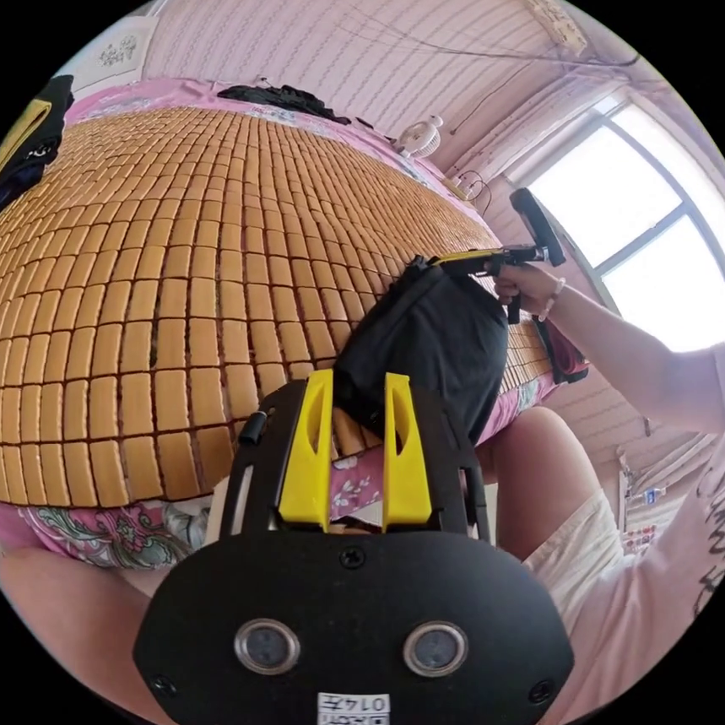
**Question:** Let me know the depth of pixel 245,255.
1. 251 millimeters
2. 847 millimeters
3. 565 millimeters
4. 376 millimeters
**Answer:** 1

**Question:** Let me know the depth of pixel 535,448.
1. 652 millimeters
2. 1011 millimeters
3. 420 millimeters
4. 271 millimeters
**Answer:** 3

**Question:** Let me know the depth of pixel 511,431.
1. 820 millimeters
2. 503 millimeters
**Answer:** 2

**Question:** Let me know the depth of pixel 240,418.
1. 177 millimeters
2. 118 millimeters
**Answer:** 1

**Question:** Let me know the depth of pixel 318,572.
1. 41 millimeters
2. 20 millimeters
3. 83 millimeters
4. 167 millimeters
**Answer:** 1

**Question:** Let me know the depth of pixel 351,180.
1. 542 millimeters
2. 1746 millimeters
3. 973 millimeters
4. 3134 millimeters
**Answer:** 1

